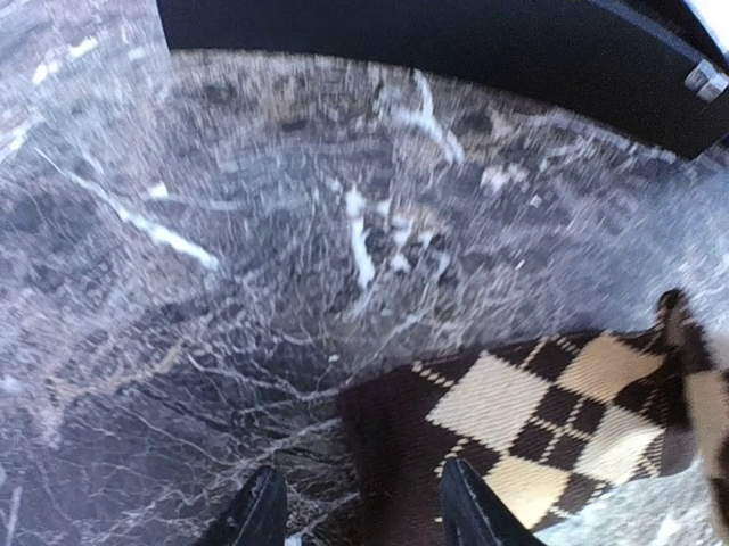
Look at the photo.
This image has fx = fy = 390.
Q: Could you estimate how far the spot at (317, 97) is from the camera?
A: About 6.5 in.
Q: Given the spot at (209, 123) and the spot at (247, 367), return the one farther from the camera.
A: The spot at (209, 123).
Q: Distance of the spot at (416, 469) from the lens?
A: About 4.6 in.
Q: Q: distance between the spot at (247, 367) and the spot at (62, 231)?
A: About 3.8 in.
